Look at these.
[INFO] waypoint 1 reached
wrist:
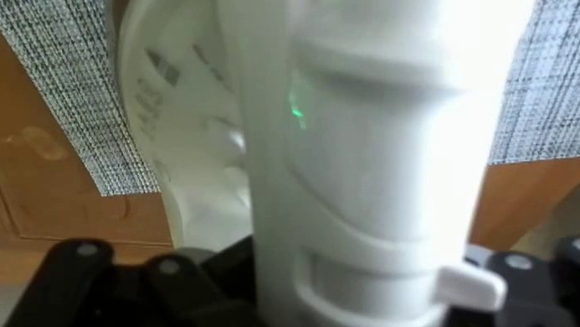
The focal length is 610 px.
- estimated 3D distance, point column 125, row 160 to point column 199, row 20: 23 cm.
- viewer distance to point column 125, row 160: 34 cm.
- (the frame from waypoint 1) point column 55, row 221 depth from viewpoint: 40 cm.
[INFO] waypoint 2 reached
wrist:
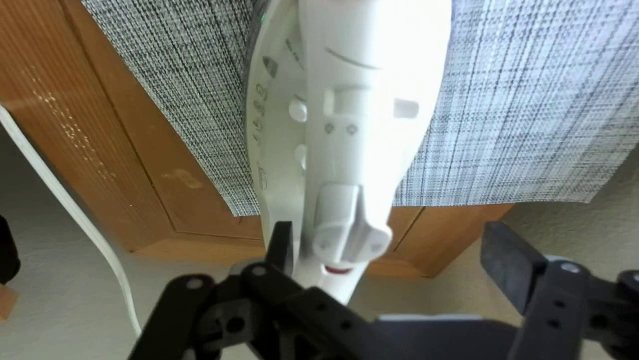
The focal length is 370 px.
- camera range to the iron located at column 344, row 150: 12 cm.
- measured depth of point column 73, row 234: 71 cm.
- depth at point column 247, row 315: 12 cm.
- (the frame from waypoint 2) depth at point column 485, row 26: 20 cm.
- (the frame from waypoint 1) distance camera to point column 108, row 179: 36 cm.
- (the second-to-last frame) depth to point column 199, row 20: 12 cm.
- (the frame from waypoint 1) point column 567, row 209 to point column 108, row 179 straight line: 28 cm.
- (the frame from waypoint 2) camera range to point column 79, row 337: 63 cm.
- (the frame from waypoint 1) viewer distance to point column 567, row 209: 41 cm.
